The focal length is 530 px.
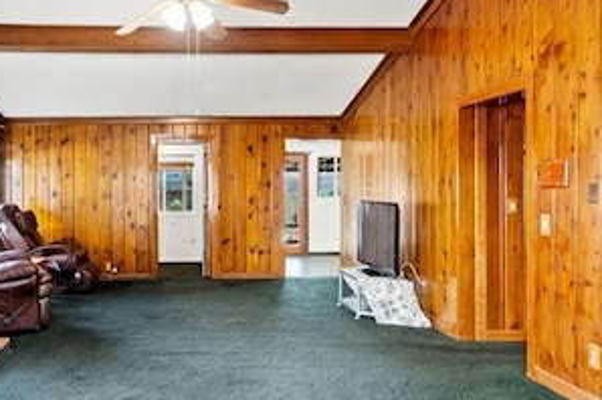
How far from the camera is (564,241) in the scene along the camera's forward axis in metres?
3.79

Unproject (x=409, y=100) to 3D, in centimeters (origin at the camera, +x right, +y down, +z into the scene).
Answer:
(110, -107, 599)

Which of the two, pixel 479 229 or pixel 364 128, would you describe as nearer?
pixel 479 229

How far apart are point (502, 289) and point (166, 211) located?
6283 millimetres

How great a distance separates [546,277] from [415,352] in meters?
1.18

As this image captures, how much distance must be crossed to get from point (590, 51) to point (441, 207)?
6.59 feet

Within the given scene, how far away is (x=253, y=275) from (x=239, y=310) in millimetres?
2254

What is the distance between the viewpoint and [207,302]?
6207mm

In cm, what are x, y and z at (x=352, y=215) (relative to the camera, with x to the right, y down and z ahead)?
(65, 22, 766)

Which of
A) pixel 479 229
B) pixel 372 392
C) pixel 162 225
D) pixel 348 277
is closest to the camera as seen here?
pixel 372 392

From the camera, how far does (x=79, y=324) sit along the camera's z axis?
498cm

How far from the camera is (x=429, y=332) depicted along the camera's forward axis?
17.1 feet

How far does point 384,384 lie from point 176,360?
154cm

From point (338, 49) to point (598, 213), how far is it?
3.08 meters

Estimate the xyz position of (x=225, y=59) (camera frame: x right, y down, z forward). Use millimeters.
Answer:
(-927, -1646, 6199)

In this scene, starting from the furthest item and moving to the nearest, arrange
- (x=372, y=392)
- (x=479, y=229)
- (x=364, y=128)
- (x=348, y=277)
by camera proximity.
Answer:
1. (x=364, y=128)
2. (x=348, y=277)
3. (x=479, y=229)
4. (x=372, y=392)

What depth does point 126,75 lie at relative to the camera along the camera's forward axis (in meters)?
6.32

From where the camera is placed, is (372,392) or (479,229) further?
(479,229)

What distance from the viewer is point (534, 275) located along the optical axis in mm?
4067

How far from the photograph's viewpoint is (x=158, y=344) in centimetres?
442

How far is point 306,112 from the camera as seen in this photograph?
8040 millimetres

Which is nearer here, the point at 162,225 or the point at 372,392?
the point at 372,392

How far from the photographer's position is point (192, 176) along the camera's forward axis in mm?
9722
